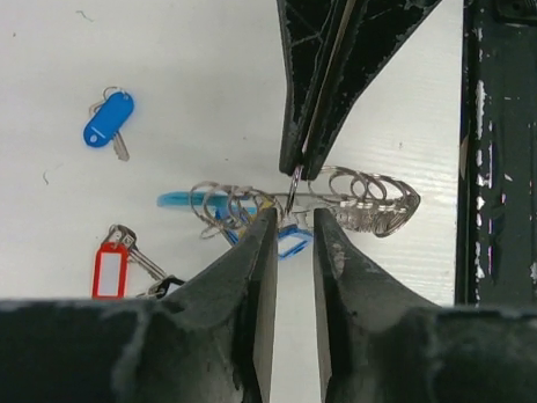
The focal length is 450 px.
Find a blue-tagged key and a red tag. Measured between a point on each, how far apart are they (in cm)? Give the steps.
Blue-tagged key: pixel (117, 107), depth: about 34.0 cm
Red tag: pixel (112, 256), depth: about 31.7 cm
Gap across the image: about 10.8 cm
Depth gap = 34.0 - 31.7 = 2.3 cm
Total distance = sqrt(gap across the image^2 + depth gap^2) = sqrt(10.8^2 + 2.3^2) = 11.0 cm
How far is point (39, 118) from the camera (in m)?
0.345
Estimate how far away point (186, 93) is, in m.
0.349
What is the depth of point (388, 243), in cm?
32.1
